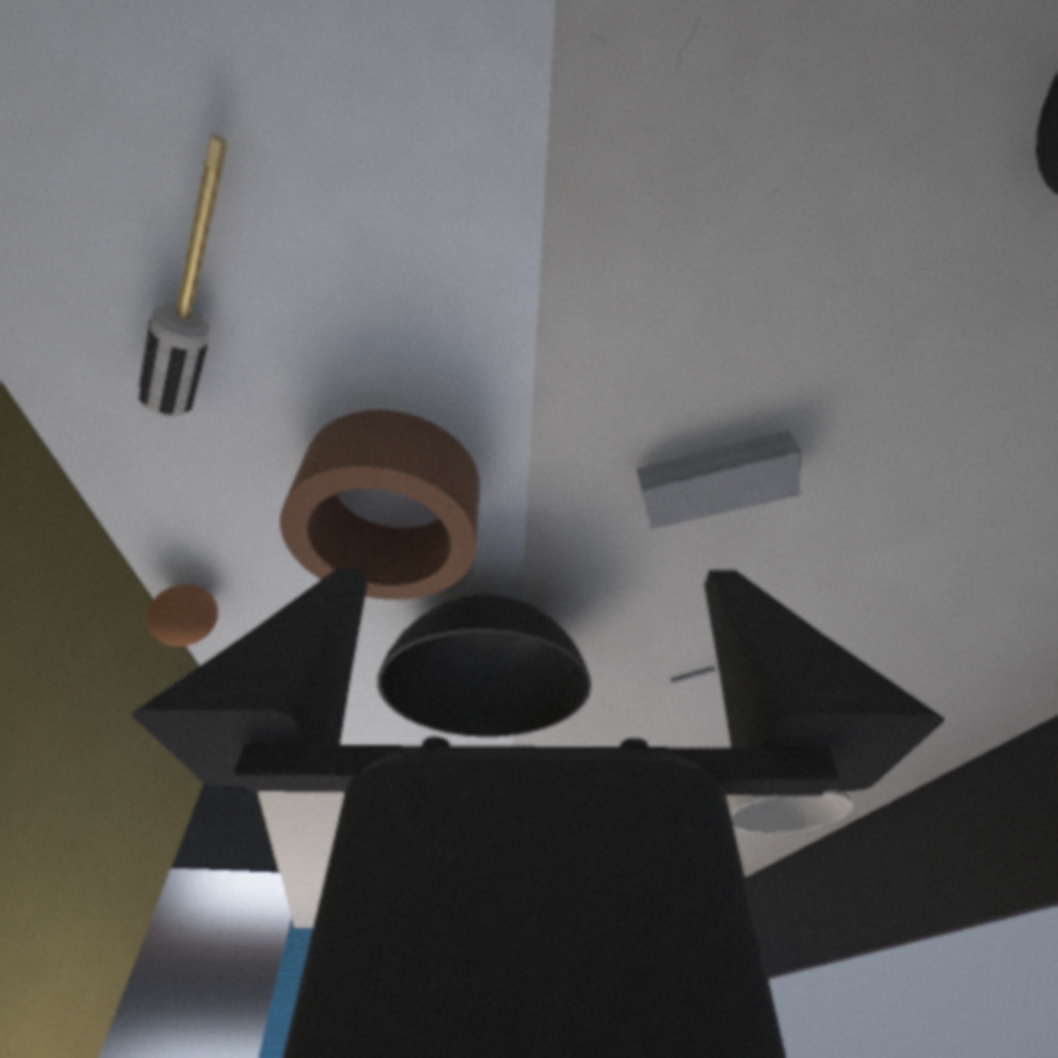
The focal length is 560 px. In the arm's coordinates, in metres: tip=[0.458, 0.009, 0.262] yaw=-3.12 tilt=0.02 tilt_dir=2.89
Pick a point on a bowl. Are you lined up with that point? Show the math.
Bowl: at (484, 669)
Spot straight below the gripper: (527, 301)
Gap right in the picture ≈ -0.039 m
Gap up in the picture ≈ -0.301 m
Picture right, in the arm's axes = (cos(yaw), sin(yaw)) = (cos(-3.12), sin(-3.12)) = (-1.000, -0.022)
Picture up, in the arm's axes = (-sin(yaw), cos(yaw)) = (0.022, -1.000)
Move = gap right × picture right + gap up × picture up = -0.039 × (-1.000, -0.022) + (-0.301) × (0.022, -1.000) = (0.032, 0.302) m
Goal = tip + move = (0.458, 0.009) + (0.032, 0.302) = (0.490, 0.311) m
Distance to move = √(0.032² + 0.302²) = 0.304 m
Lined up (within 0.02 m)? 0.304 ≥ 0.02, so no
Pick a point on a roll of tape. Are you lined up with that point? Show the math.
Roll of tape: at (392, 465)
Spot straight below the gripper: (527, 301)
Gap right in the picture ≈ -0.066 m
Gap up in the picture ≈ -0.060 m
Picture right, in the arm's axes = (cos(yaw), sin(yaw)) = (cos(-3.12), sin(-3.12)) = (-1.000, -0.022)
Picture up, in the arm's axes = (-sin(yaw), cos(yaw)) = (0.022, -1.000)
Move = gap right × picture right + gap up × picture up = -0.066 × (-1.000, -0.022) + (-0.060) × (0.022, -1.000) = (0.065, 0.061) m
Goal = tip + move = (0.458, 0.009) + (0.065, 0.061) = (0.523, 0.070) m
Distance to move = √(0.065² + 0.061²) = 0.089 m
Lined up (within 0.02 m)? 0.089 ≥ 0.02, so no
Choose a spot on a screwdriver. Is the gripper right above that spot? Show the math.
Screwdriver: at (180, 324)
Spot straight below the gripper: (527, 301)
Gap right in the picture ≈ -0.152 m
Gap up in the picture ≈ 0.000 m
Picture right, in the arm's axes = (cos(yaw), sin(yaw)) = (cos(-3.12), sin(-3.12)) = (-1.000, -0.022)
Picture up, in the arm's axes = (-sin(yaw), cos(yaw)) = (0.022, -1.000)
Move = gap right × picture right + gap up × picture up = -0.152 × (-1.000, -0.022) + 0.000 × (0.022, -1.000) = (0.152, 0.003) m
Goal = tip + move = (0.458, 0.009) + (0.152, 0.003) = (0.610, 0.012) m
Distance to move = √(0.152² + 0.003²) = 0.152 m
Lined up (within 0.02 m)? 0.152 ≥ 0.02, so no
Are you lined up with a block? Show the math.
Block: at (722, 480)
Spot straight below the gripper: (527, 301)
Gap right in the picture ≈ 0.108 m
Gap up in the picture ≈ -0.094 m
Picture right, in the arm's axes = (cos(yaw), sin(yaw)) = (cos(-3.12), sin(-3.12)) = (-1.000, -0.022)
Picture up, in the arm's axes = (-sin(yaw), cos(yaw)) = (0.022, -1.000)
Move = gap right × picture right + gap up × picture up = 0.108 × (-1.000, -0.022) + (-0.094) × (0.022, -1.000) = (-0.110, 0.092) m
Goal = tip + move = (0.458, 0.009) + (-0.110, 0.092) = (0.348, 0.101) m
Distance to move = √((-0.110)² + 0.092²) = 0.143 m
Lined up (within 0.02 m)? 0.143 ≥ 0.02, so no
